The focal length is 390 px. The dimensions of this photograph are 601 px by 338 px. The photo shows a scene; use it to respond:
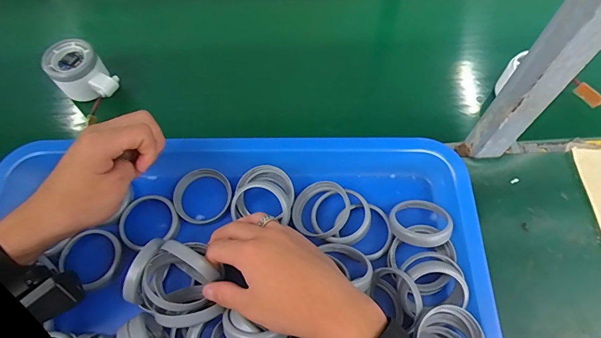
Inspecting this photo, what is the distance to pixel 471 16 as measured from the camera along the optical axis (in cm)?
78.1

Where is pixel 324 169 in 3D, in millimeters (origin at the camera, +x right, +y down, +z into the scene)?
(25, 1, 415)

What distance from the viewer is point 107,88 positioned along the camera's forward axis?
18.43 inches

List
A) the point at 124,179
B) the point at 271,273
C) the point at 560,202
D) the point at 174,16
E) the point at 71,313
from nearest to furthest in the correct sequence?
the point at 271,273, the point at 124,179, the point at 71,313, the point at 560,202, the point at 174,16

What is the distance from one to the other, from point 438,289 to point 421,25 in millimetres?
626

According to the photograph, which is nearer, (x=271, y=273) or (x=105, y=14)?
(x=271, y=273)

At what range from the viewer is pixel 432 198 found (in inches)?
16.13

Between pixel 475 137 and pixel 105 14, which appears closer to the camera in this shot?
pixel 475 137

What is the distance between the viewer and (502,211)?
1.321ft

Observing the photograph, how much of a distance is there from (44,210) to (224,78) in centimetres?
65.3

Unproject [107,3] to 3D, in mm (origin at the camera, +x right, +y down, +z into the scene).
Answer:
(-359, -307, 725)

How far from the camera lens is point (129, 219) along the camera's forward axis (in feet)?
1.308

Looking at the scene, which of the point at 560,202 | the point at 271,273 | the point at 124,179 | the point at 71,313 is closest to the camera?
the point at 271,273

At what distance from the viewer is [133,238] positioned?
39.4cm

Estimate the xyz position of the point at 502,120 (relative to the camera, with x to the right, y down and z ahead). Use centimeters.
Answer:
(18.9, -4.6, 36.5)

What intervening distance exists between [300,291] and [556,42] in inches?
10.15

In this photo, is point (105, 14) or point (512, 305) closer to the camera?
point (512, 305)

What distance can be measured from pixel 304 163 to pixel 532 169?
0.827 ft

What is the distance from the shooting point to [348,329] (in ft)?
0.831

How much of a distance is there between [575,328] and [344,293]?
0.250 meters

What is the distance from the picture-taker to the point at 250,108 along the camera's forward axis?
38.93 inches

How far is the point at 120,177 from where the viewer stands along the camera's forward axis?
1.013ft

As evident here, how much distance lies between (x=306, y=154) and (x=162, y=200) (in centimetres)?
15.5
